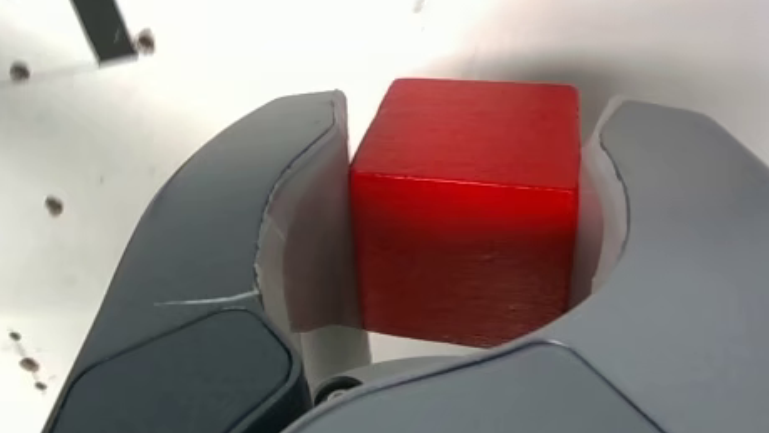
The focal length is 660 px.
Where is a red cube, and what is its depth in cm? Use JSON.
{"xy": [465, 211], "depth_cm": 11.3}
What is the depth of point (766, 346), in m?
0.061
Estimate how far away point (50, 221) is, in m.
0.317
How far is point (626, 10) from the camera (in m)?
0.220
